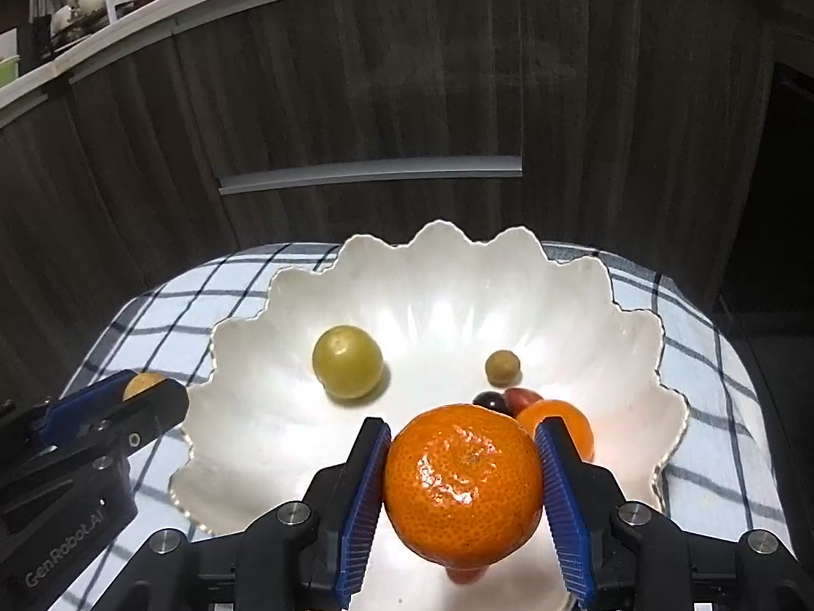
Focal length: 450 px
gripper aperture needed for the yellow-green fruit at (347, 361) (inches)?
I'd put it at 1.8 inches.
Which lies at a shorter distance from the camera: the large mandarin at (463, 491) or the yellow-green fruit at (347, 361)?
The large mandarin.
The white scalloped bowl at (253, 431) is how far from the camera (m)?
Somewhere near 0.258 meters.
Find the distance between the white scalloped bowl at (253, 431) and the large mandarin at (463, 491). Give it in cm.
Somewhere around 21.7 centimeters.
